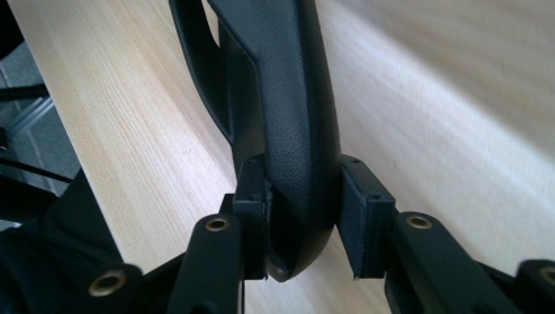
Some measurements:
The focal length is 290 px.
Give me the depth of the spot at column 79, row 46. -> Approximately 23.8 cm
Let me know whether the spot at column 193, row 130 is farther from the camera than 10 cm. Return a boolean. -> True
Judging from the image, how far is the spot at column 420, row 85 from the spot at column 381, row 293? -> Approximately 10.8 cm
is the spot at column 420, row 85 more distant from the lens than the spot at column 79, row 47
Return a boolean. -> False
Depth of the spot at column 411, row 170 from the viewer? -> Approximately 14.3 cm
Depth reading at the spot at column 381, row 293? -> Approximately 13.2 cm
